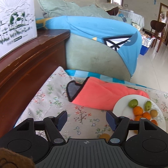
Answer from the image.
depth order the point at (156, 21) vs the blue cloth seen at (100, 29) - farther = point at (156, 21)
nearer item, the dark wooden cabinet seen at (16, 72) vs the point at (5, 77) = point at (5, 77)
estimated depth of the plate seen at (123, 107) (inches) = 11
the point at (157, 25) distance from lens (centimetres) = 155
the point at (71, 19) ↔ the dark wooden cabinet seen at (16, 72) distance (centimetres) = 31
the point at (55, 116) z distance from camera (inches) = 11
